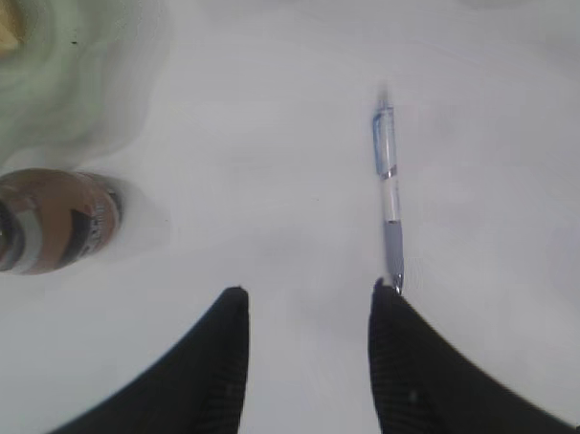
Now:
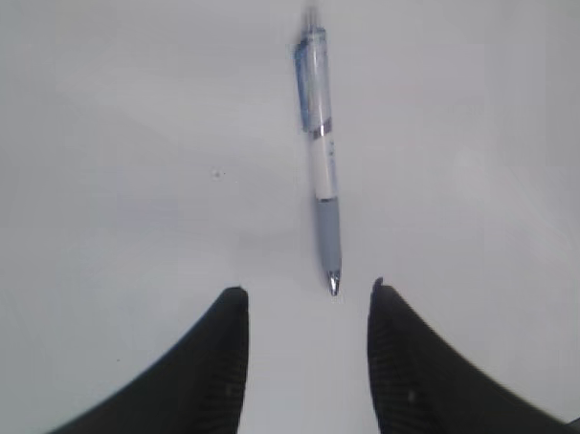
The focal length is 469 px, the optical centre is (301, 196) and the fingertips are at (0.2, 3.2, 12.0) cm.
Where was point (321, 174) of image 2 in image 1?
[389, 203]
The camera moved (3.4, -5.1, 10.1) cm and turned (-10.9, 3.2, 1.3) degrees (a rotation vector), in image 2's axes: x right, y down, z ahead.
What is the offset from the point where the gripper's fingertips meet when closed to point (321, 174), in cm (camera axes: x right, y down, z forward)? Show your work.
Match in image 1: (389, 203)
Lens distortion: small
Corrected for the turn = (389, 203) rotated by (10.9, -3.2, -1.3) degrees = (362, 112)
Parallax in y = 112 - 174 = -62 px
Pixels from centre = 112 - 196 = -84 px
Depth = (focal length × move down - pixels from centre × move ahead) / parallax = (469 × (-5.1) - (-84) × 10.1) / (-62) = (-2391.9 - (-848.4)) / (-62) = -1543.5 / (-62) = 24.9 cm
Right of the camera = (x - centre x) × depth / focal length = (321 - 301) × 24.9 / 469 = 1.1 cm
Down from the camera = (y - centre y) × depth / focal length = (174 - 196) × 24.9 / 469 = -1.2 cm
From the fingertips = (right, down, depth) - fingertips = (1.1, -1.2, 24.9) - (0.2, 3.2, 12.0) = (0.9, -4.4, 12.9) cm
Is that point where the fingertips would close? no
